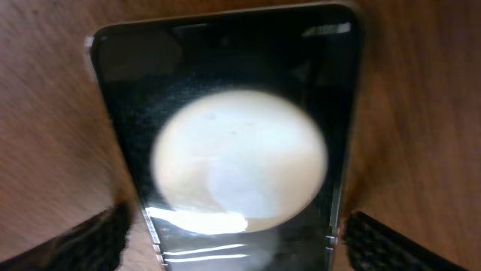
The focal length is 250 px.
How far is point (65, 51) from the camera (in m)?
0.07
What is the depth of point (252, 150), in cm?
8.3
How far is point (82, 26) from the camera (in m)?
0.07
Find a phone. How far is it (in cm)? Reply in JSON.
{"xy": [284, 49], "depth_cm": 7.3}
